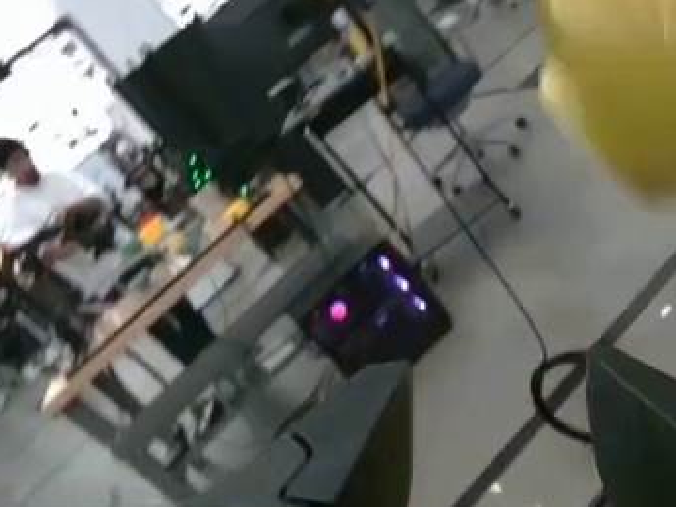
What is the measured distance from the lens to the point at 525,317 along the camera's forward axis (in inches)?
86.51

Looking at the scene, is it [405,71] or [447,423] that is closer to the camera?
[447,423]

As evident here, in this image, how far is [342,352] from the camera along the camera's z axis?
2.44 meters

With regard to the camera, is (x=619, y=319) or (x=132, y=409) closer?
(x=619, y=319)

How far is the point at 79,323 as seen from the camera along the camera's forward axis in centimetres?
292.2

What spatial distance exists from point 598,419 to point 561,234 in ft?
8.27

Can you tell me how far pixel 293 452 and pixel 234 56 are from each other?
2.73 metres

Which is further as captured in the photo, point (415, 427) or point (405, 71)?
point (405, 71)

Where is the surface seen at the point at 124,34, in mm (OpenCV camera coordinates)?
(-1026, -1074, 3301)

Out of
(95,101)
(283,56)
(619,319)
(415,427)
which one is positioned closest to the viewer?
(619,319)

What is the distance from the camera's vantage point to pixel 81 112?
3.27 m

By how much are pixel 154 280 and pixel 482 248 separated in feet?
4.60

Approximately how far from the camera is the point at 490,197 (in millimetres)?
3141

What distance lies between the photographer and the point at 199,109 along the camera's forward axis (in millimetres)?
2754

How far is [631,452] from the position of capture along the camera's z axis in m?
0.08

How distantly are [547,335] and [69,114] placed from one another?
98.19 inches

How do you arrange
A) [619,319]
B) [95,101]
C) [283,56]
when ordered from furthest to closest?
[95,101]
[283,56]
[619,319]

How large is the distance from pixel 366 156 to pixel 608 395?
344.6cm

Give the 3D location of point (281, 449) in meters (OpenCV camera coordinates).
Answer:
(-0.006, 0.022, 0.073)

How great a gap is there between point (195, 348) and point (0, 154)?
128.5 centimetres

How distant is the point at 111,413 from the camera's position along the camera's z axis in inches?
103.02

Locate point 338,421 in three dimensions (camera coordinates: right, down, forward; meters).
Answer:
(0.000, 0.020, 0.078)

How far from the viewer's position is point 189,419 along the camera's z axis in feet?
9.27
